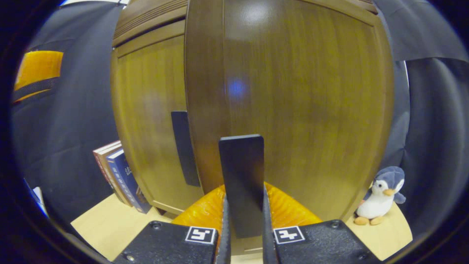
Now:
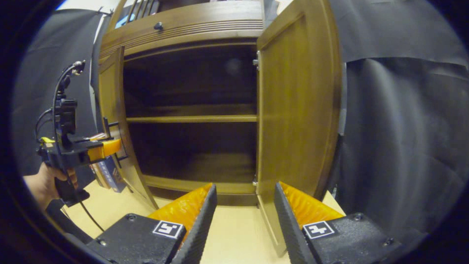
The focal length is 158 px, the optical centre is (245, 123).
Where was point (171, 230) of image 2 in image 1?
on the gripper
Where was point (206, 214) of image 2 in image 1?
on the gripper
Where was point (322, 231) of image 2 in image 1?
on the gripper
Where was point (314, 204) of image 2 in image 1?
on the gripper
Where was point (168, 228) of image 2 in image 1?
on the gripper
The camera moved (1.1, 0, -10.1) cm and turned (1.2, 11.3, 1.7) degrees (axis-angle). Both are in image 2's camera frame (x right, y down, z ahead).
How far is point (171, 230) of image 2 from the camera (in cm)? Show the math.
In image 1: it moves with the camera, so can't triangulate
Estimated depth ~ 6.1 cm
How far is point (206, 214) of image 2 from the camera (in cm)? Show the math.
In image 1: it moves with the camera, so can't triangulate
Estimated depth ~ 9.9 cm
